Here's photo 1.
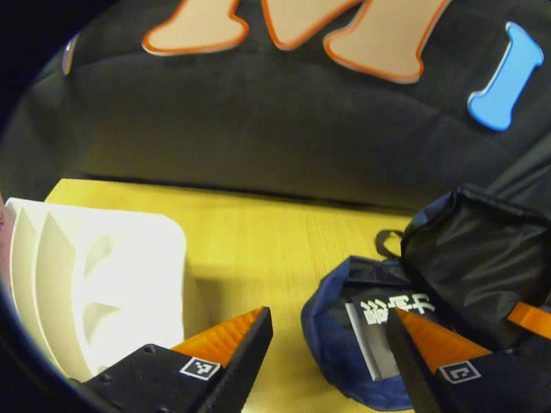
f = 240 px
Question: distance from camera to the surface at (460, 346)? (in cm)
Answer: About 6 centimetres.

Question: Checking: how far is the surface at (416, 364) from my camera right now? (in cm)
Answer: About 6 centimetres.

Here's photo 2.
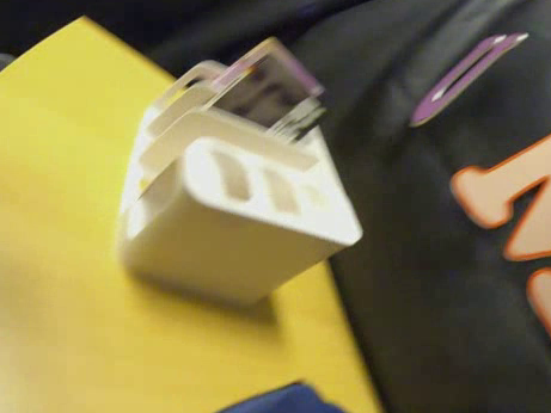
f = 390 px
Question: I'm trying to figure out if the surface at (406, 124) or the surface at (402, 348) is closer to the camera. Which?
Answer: The surface at (402, 348).

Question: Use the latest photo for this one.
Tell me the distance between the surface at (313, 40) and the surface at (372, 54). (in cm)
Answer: About 33 centimetres.

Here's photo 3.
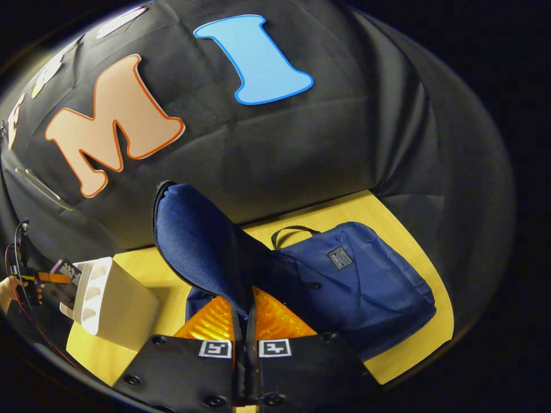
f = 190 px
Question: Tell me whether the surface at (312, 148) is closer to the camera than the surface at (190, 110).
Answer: Nope.

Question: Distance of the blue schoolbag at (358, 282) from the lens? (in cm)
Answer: About 26 centimetres.

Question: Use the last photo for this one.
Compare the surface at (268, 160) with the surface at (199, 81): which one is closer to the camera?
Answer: The surface at (199, 81).

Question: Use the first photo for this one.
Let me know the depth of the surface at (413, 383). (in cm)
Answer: About 6 centimetres.

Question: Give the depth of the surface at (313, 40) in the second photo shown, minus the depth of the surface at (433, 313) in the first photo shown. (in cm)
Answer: 90 centimetres.

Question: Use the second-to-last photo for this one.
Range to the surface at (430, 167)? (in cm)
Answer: About 63 centimetres.

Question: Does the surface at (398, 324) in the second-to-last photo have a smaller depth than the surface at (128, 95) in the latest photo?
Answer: Nope.

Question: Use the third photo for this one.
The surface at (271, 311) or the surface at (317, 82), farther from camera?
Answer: The surface at (317, 82).

